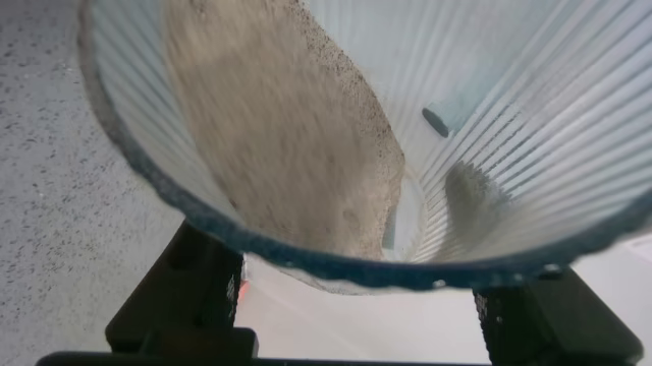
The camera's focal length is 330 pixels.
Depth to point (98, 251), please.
0.308 m

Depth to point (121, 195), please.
0.296 m

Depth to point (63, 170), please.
0.223 m

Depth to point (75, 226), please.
0.263 m

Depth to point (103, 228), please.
0.297 m

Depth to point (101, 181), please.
0.262 m

